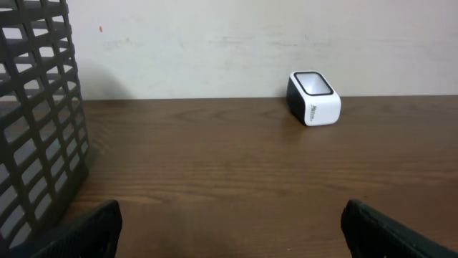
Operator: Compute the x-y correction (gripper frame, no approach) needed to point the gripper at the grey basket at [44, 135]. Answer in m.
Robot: left: 0.19 m, down: 0.04 m
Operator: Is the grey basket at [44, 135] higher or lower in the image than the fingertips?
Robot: higher
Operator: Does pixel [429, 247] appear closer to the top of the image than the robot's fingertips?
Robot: no
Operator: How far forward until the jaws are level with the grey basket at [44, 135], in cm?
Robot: 14 cm
